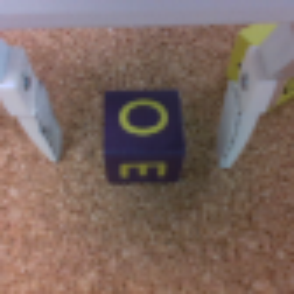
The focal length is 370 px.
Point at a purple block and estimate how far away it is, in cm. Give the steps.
Location: (145, 141)
Endpoints: (145, 92), (145, 180)
Apparent size = 180 − 92 = 88 px
Actual size ≈ 4.1 cm
Depth = focal length × actual size / apparent size = 370 × 4.1 / 88 = 17.2 cm
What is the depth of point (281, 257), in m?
0.168
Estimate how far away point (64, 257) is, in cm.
16.4
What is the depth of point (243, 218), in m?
0.177
